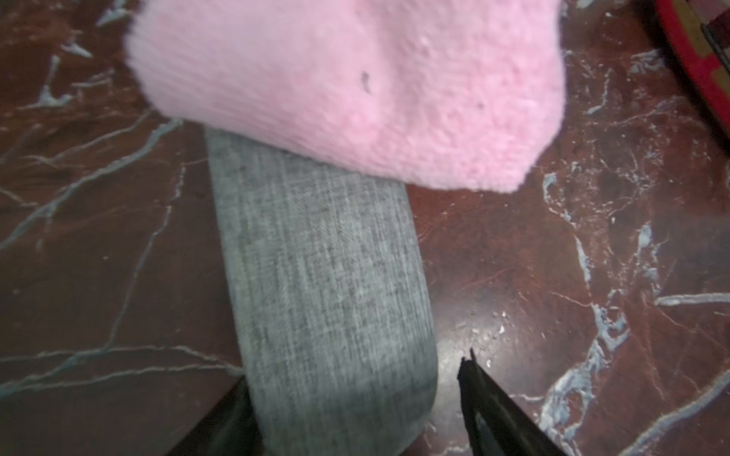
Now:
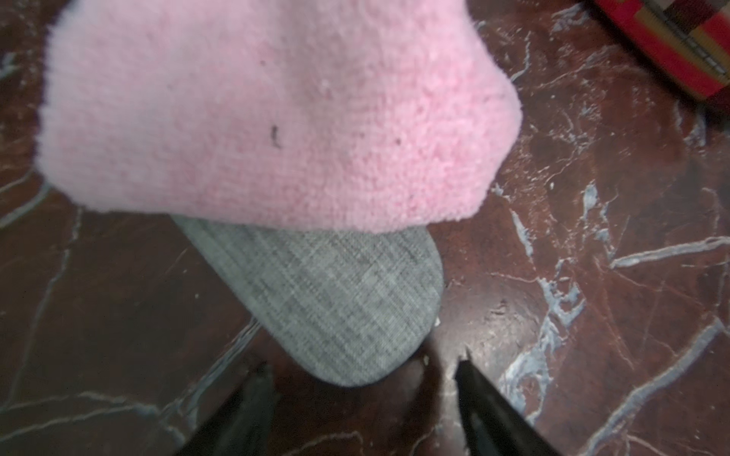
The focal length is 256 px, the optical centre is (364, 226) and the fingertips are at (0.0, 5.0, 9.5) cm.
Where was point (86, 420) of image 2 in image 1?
[180, 372]
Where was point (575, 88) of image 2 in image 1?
[643, 131]
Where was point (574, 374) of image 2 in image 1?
[613, 395]
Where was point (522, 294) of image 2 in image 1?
[576, 316]
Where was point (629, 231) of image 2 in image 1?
[674, 274]
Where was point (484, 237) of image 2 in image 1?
[549, 258]
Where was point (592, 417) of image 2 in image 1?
[624, 436]
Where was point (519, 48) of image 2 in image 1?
[599, 83]
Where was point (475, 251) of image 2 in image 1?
[540, 270]
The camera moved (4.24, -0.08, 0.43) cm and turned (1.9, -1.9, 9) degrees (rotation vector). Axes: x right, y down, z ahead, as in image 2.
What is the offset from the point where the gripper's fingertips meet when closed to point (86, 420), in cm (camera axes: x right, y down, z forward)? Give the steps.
Same point in image 1: (180, 372)
Lens distortion: small
With the camera's turn undone = (180, 372) rotated by (-1.9, 1.9, -9) degrees = (214, 407)
Shift in x = 214 - 86 = 128 px
Pixels from centre = 214 - 364 = -150 px
Depth = (focal length * move right - pixels from centre * move ahead) / shift = (256 * 4.24 - (-150) * 0.43) / 128 = (1085.44 - (-64.5)) / 128 = 1149.94 / 128 = 9.0 cm
Right of the camera ≈ -9.8 cm
Down from the camera ≈ 6.4 cm
From the fingertips = (right, down, depth) - fingertips = (-9.8, 6.4, 9.0) - (0.0, 5.0, 9.5) = (-9.8, 1.4, -0.5) cm
Would closing now pinch that exact spot? no
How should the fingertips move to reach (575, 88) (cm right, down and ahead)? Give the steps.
Same point in image 1: (643, 131)
Lens distortion: small
With the camera's turn undone = (643, 131) rotated by (-1.9, 1.9, -9) degrees = (640, 93)
Shift in x = 640 - 575 = 65 px
Pixels from centre = 640 - 364 = 276 px
Depth = (focal length * move right - pixels from centre * move ahead) / shift = (256 * 4.24 - 276 * 0.43) / 65 = (1085.44 - 118.68) / 65 = 966.76 / 65 = 14.9 cm
Right of the camera ≈ 12.3 cm
Down from the camera ≈ -7.5 cm
From the fingertips = (right, down, depth) - fingertips = (12.3, -7.5, 14.9) - (0.0, 5.0, 9.5) = (12.3, -12.5, 5.4) cm
Would closing now pinch that exact spot? no
